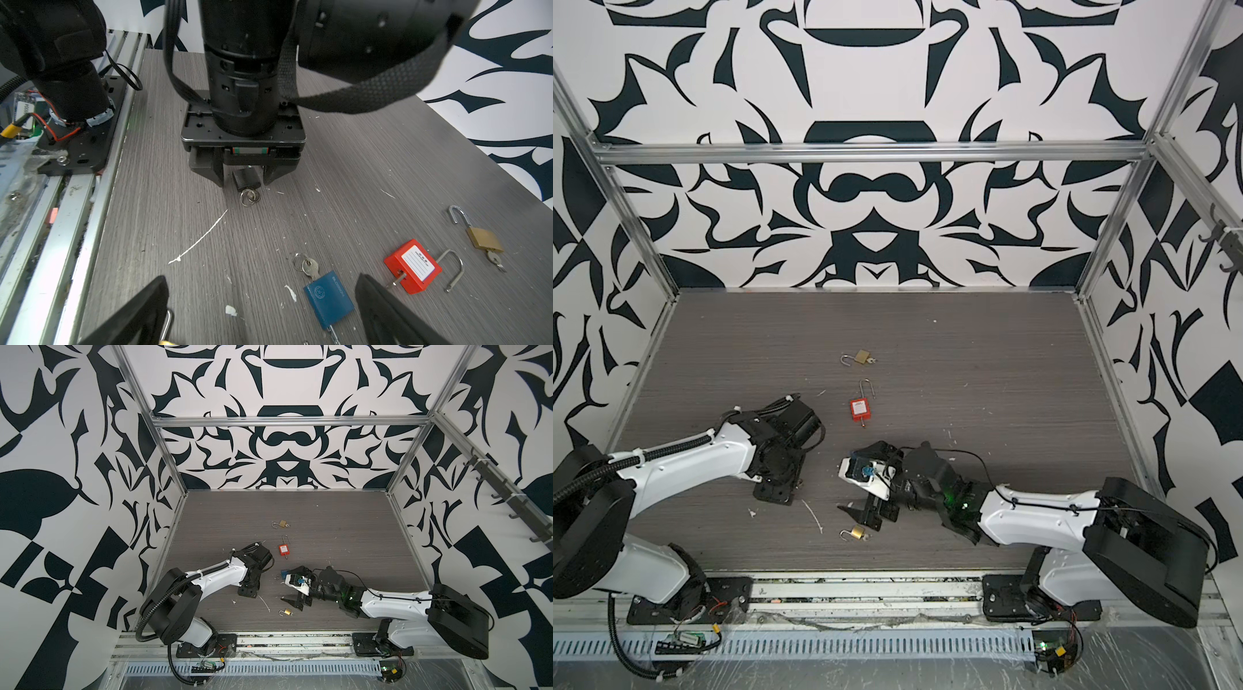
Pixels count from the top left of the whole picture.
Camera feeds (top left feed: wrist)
To grab the blue padlock at (329,298), do I steer left or right?
=> right
Along the line the hand is pointing, how far ahead of the fingertips does the blue padlock at (329,298) lie? Answer in meters. No need to be exact. Number only.
=> 0.05
